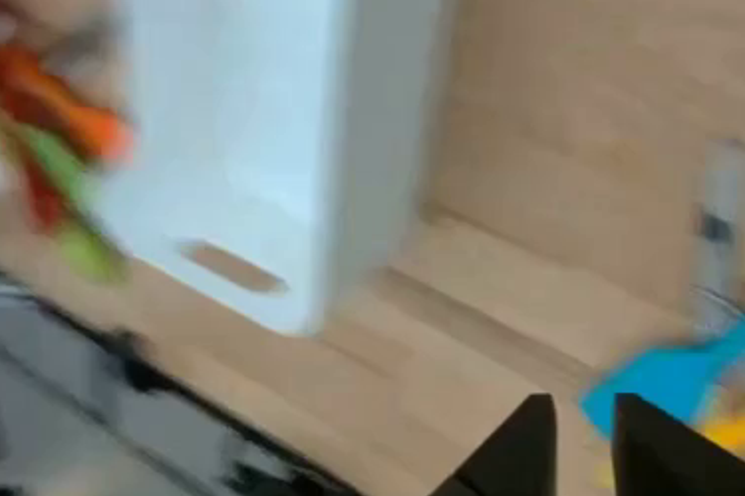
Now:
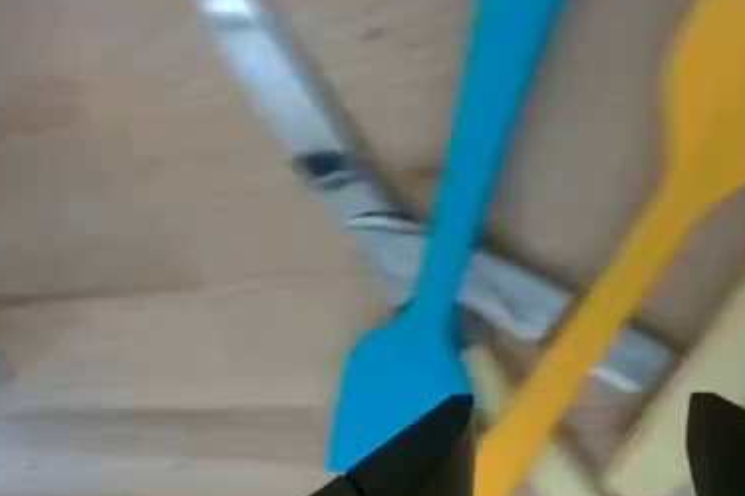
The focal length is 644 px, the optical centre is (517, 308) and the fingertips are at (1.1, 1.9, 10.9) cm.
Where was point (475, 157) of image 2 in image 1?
out of view
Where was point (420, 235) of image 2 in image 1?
[737, 319]
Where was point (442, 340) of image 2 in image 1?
[705, 375]
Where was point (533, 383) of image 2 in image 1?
[739, 421]
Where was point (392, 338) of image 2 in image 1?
[675, 359]
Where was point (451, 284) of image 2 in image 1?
[733, 351]
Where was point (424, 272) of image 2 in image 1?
[723, 338]
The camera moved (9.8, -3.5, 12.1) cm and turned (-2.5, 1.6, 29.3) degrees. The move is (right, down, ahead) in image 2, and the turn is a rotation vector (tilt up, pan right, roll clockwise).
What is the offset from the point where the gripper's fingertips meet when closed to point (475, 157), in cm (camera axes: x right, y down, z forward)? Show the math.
Same point in image 1: out of view, so can't triangulate
Depth ≈ 13.6 cm
Right of the camera = (x − centre x) × depth ÷ focal length = (475 − 517) × 13.6 ÷ 644 = -0.9 cm
Down from the camera = (y − centre y) × depth ÷ focal length = (157 − 308) × 13.6 ÷ 644 = -3.2 cm
From the fingertips = (right, down, depth) − fingertips = (-0.9, -3.2, 13.6) − (1.1, 1.9, 10.9) = (-2.0, -5.1, 2.7) cm
Is that point where the fingertips would close? no
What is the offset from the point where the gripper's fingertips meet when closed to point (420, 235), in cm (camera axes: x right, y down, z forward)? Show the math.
Same point in image 1: (737, 319)
Lens distortion: small
Without the rotation = (737, 319) rotated by (2.5, -1.6, -29.3) degrees = (689, 188)
Disparity in x = 689 − 420 = 269 px
Pixels from centre = 689 − 517 = 172 px
Depth = (focal length × move right − pixels from centre × move ahead) ÷ disparity = (644 × 9.8 − 172 × 12.1) ÷ 269 = (6311.2 − 2081.2) ÷ 269 = 4230 ÷ 269 = 15.7 cm
Right of the camera = (x − centre x) × depth ÷ focal length = (420 − 517) × 15.7 ÷ 644 = -2.4 cm
Down from the camera = (y − centre y) × depth ÷ focal length = (235 − 308) × 15.7 ÷ 644 = -1.8 cm
From the fingertips = (right, down, depth) − fingertips = (-2.4, -1.8, 15.7) − (1.1, 1.9, 10.9) = (-3.5, -3.7, 4.8) cm
Is that point where the fingertips would close? no
